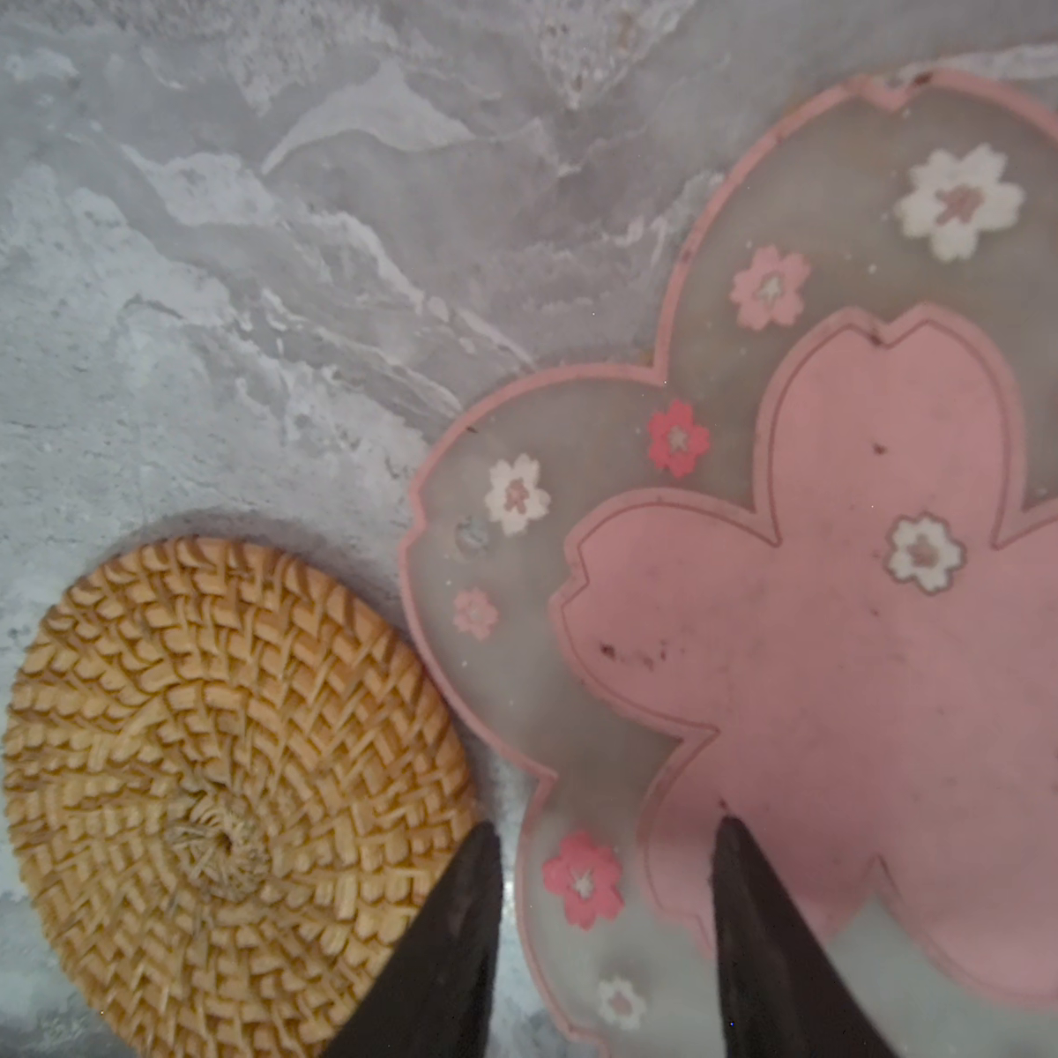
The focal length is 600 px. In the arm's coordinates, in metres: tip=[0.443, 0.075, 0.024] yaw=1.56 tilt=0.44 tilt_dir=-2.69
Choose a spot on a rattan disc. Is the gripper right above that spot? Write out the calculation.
Rattan disc: at (228, 778)
Spot straight below the gripper: (605, 825)
Gap right in the image ≈ -0.073 m
Gap up in the image ≈ 0.002 m
Image right, in the arm's axes = (cos(yaw), sin(yaw)) = (cos(1.56), sin(1.56)) = (0.011, 1.000)
Image up, in the arm's axes = (-sin(yaw), cos(yaw)) = (-1.000, 0.011)
Move = gap right × image right + gap up × image up = -0.073 × (0.011, 1.000) + 0.002 × (-1.000, 0.011) = (-0.003, -0.073) m
Goal = tip + move = (0.443, 0.075) + (-0.003, -0.073) = (0.440, 0.002) m
Length of the move = √((-0.003)² + (-0.073)²) = 0.073 m
Lined up (within 0.02 m)? 0.073 ≥ 0.02, so no
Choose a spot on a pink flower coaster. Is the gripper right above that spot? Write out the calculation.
Pink flower coaster: at (896, 659)
Spot straight below the gripper: (605, 825)
Gap right in the image ≈ 0.045 m
Gap up in the image ≈ 0.030 m
Image right, in the arm's axes = (cos(yaw), sin(yaw)) = (cos(1.56), sin(1.56)) = (0.011, 1.000)
Image up, in the arm's axes = (-sin(yaw), cos(yaw)) = (-1.000, 0.011)
Move = gap right × image right + gap up × image up = 0.045 × (0.011, 1.000) + 0.030 × (-1.000, 0.011) = (-0.030, 0.045) m
Goal = tip + move = (0.443, 0.075) + (-0.030, 0.045) = (0.413, 0.120) m
Length of the move = √((-0.030)² + 0.045²) = 0.054 m
Lined up (within 0.02 m)? 0.054 ≥ 0.02, so no
